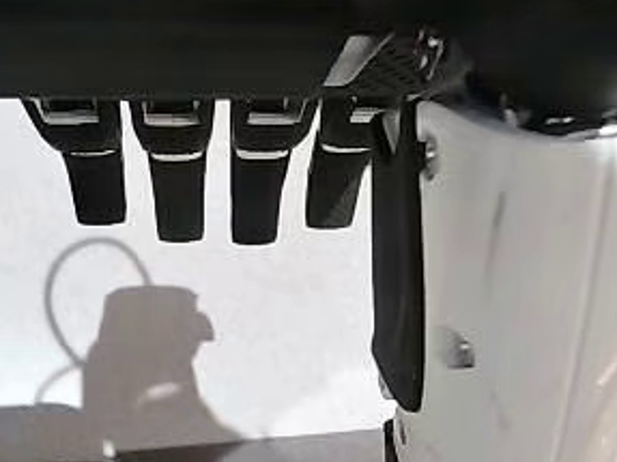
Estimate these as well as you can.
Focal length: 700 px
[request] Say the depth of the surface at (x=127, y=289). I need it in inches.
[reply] 25 in.
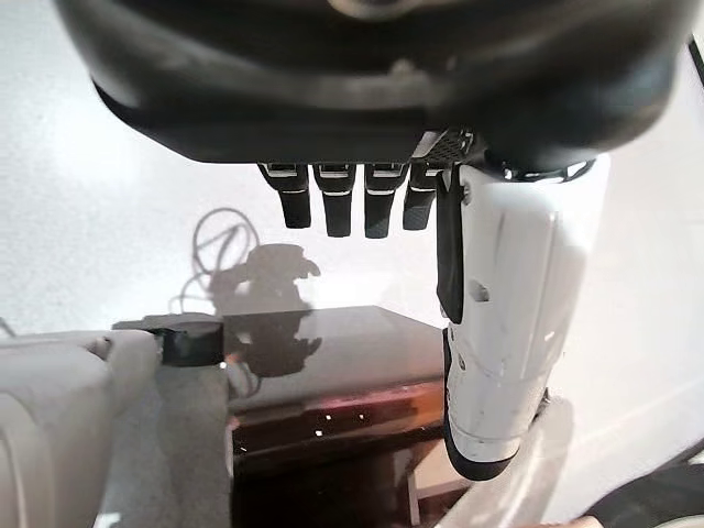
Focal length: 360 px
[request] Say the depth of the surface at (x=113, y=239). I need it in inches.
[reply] 21 in.
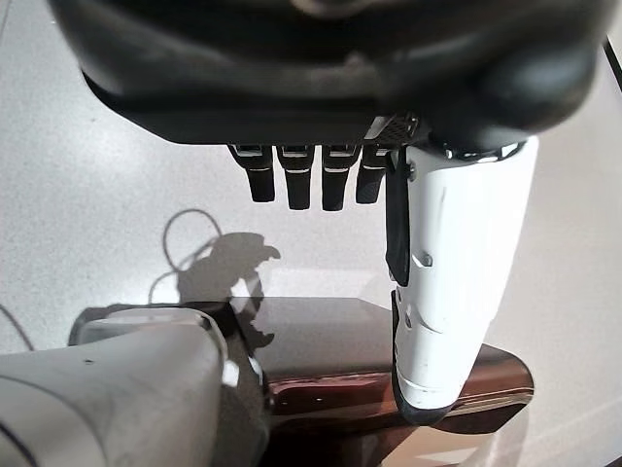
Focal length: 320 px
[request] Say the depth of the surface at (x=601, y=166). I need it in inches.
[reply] 44 in.
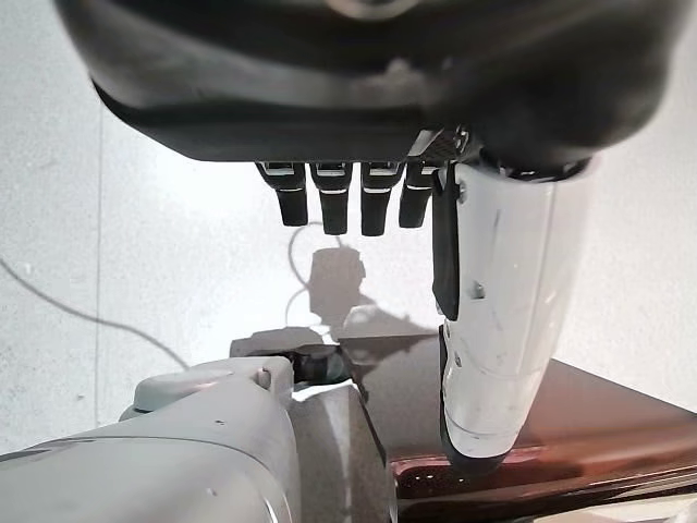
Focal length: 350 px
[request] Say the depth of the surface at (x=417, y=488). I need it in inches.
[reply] 9 in.
